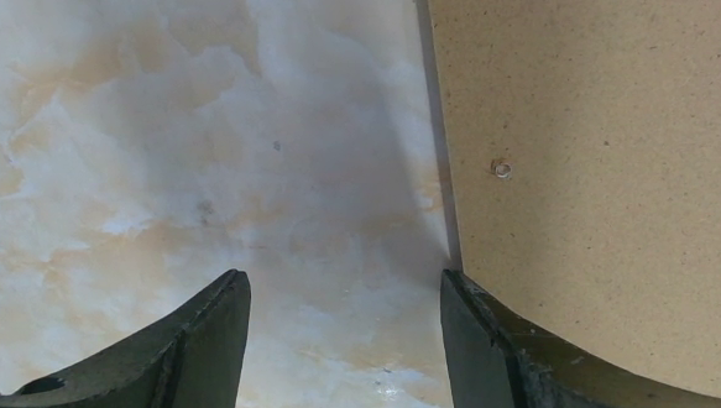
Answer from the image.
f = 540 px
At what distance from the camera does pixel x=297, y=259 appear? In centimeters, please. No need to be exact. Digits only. 15
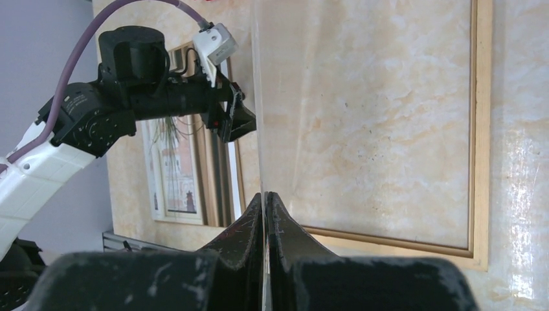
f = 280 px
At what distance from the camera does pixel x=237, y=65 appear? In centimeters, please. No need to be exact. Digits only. 55
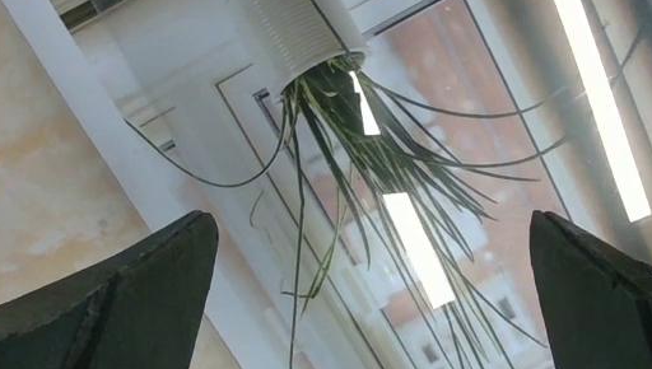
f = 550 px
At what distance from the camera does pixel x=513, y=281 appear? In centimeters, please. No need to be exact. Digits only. 26
